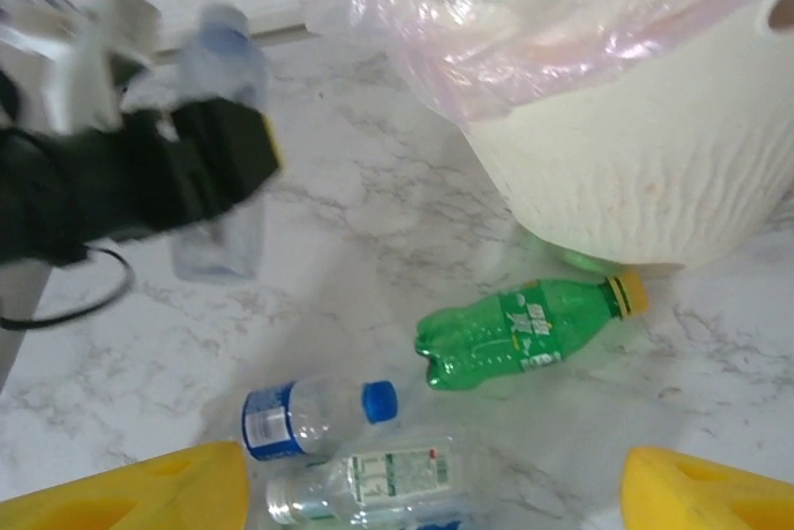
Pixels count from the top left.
Would swinging the camera right bring the yellow cap at pixel (632, 294) closer to the middle of the image?
yes
Is the blue-capped bottle at pixel (308, 413) the wrong answer to 'which is more to the left in this image, the blue-capped bottle at pixel (308, 413) or the yellow cap at pixel (632, 294)?'
no
When the gripper slides sideways to push the blue-capped bottle at pixel (308, 413), which side of the gripper leads, right or left, from the camera's view?
left
